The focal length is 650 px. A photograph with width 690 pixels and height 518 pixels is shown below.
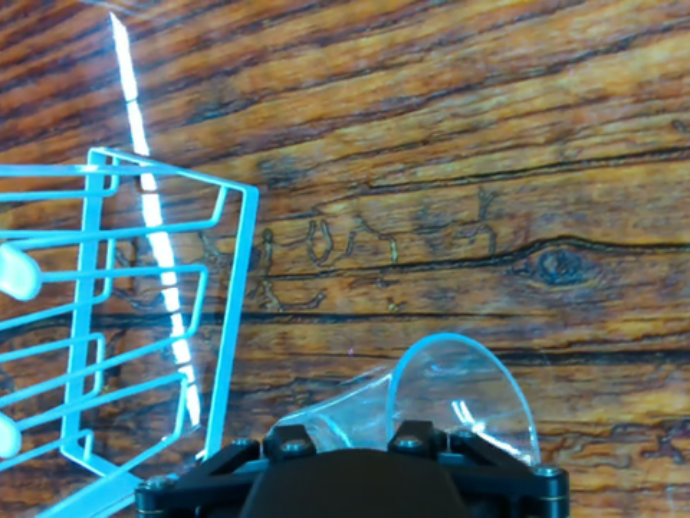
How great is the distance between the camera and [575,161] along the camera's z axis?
1.059 ft

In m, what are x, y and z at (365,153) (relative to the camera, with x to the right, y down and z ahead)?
(0.012, -0.061, 0.373)

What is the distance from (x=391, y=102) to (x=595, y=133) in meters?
0.110

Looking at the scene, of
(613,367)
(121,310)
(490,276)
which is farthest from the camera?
(121,310)

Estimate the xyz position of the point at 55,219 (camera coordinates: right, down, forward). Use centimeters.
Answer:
(-21.7, -2.9, 49.2)

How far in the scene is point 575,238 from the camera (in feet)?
1.071

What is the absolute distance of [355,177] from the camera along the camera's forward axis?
0.378 metres

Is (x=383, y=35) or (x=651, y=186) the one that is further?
(x=383, y=35)

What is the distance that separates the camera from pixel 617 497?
33.0 cm

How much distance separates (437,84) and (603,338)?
158mm

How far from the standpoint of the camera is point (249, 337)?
42.4 cm

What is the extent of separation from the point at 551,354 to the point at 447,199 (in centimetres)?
9.9

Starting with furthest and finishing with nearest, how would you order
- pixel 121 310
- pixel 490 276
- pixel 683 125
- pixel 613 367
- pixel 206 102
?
pixel 121 310, pixel 206 102, pixel 490 276, pixel 613 367, pixel 683 125

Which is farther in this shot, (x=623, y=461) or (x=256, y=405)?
(x=256, y=405)

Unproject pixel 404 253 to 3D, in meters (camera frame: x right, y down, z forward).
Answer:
(0.034, -0.003, 0.369)

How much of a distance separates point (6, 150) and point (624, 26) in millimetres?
441

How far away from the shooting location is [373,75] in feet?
1.202

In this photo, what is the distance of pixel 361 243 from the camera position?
381 millimetres

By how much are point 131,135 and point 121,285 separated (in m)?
0.106

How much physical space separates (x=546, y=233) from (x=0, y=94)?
0.420 metres

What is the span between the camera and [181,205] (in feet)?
1.436

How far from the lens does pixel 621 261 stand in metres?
0.318

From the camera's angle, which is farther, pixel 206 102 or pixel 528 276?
pixel 206 102
